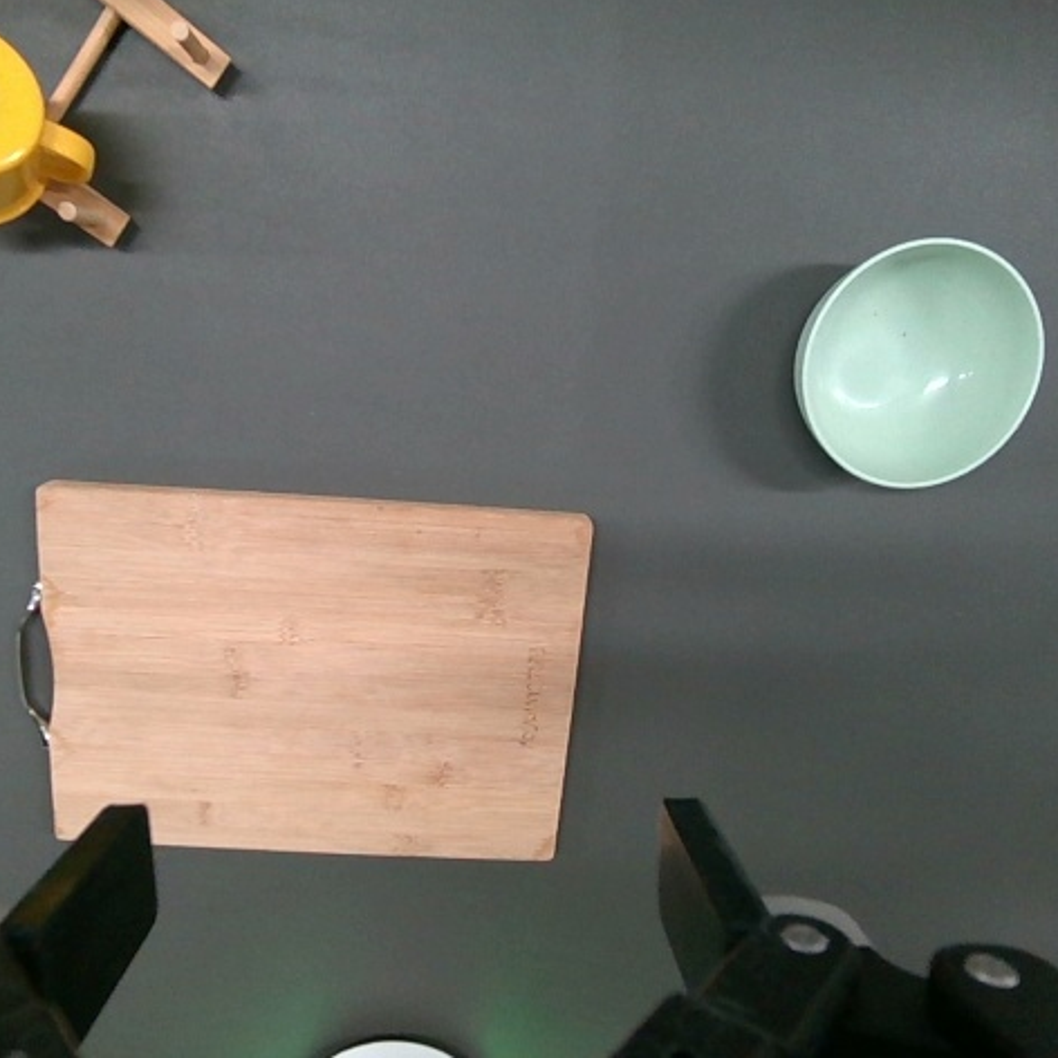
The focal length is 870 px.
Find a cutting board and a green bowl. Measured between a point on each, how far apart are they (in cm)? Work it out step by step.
Cutting board: at (305, 675), depth ≈ 54.7 cm
Green bowl: at (922, 350), depth ≈ 51.2 cm
Difference in the image plane ≈ 42.1 cm
Depth difference = 54.7 - 51.2 = 3.5 cm
Total distance = sqrt(difference in the image plane^2 + depth difference^2) = sqrt(42.1^2 + 3.5^2) = 42.2 cm
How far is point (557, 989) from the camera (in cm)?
62.5
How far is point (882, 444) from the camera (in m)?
0.518
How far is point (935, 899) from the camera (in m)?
0.620
